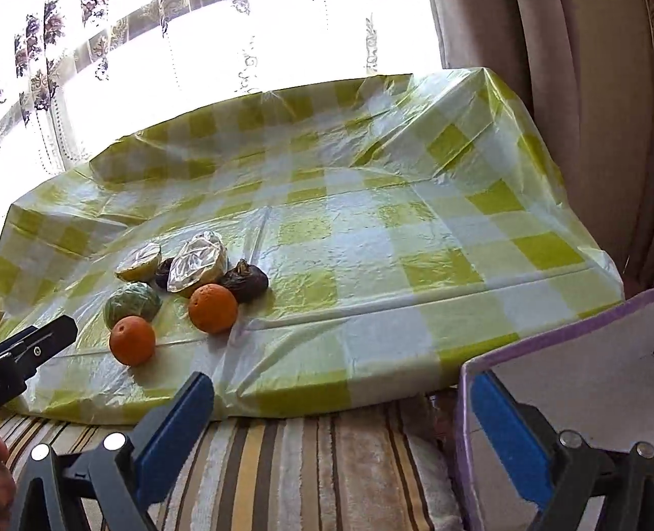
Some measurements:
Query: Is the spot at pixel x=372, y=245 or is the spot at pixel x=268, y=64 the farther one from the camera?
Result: the spot at pixel x=268, y=64
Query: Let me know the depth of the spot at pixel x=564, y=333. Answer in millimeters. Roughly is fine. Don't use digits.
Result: one hundred sixty-two millimetres
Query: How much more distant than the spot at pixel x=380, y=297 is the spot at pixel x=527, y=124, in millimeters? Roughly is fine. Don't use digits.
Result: fifty-four millimetres
